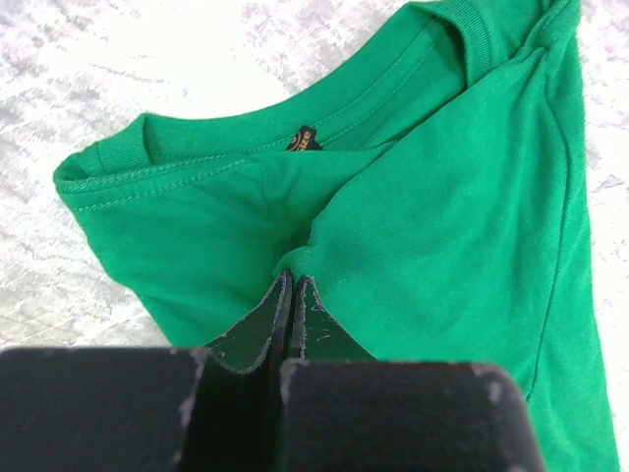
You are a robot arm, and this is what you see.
Guess how far point (379, 90) is from the lens. Use centimetres. Round it. Say it as you would aloud. Answer: eighteen centimetres
Compute the depth of point (339, 123) in camera coordinates. Use centimetres. Round it. Say it as you would aloud. Answer: eighteen centimetres
Let me know the depth of point (222, 81). Use centimetres. Round it. Say it as you would aloud. Answer: seventeen centimetres
Give the 3D distance separating point (339, 123) and point (443, 248). Use centimetres. Round it. Say it as you would aloud. Answer: eight centimetres
Give an estimate of the distance between point (246, 280) and point (222, 81). Use centimetres. Round it. Say it as you would aloud. Answer: nine centimetres
